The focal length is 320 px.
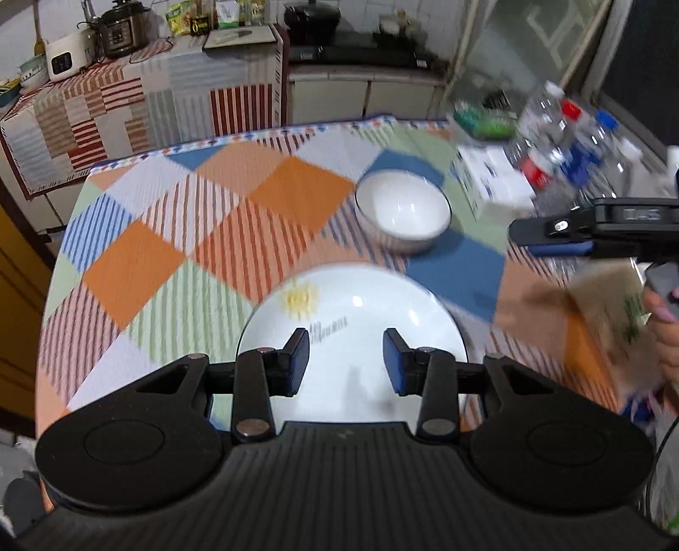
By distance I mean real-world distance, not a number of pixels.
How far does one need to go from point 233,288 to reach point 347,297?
13.1 cm

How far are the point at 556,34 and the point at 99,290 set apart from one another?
1.191 m

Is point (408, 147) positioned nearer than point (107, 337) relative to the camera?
No

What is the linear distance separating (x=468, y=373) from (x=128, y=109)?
1372 millimetres

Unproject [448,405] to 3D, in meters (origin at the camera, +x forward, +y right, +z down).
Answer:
(0.068, 0.025, 0.035)

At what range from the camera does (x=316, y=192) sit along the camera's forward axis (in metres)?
0.452

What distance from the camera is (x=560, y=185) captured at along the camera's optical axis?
37.2cm

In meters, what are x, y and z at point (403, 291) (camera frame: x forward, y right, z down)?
(0.310, 0.060, 0.030)

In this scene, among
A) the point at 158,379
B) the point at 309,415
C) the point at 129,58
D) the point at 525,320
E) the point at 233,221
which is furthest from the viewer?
the point at 129,58

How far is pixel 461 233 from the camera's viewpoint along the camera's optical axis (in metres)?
0.430

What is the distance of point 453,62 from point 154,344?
1.333 metres

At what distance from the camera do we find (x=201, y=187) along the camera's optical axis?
439 millimetres

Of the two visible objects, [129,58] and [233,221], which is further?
[129,58]

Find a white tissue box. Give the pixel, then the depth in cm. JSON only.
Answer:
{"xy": [492, 182], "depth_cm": 42.9}

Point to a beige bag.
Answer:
[615, 305]

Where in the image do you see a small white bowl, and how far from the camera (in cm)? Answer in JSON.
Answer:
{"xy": [403, 216], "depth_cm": 41.6}

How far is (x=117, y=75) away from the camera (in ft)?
2.629

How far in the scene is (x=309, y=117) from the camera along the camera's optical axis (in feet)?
4.128

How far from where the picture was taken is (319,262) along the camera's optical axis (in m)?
0.377

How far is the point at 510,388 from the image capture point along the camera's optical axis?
0.234 ft
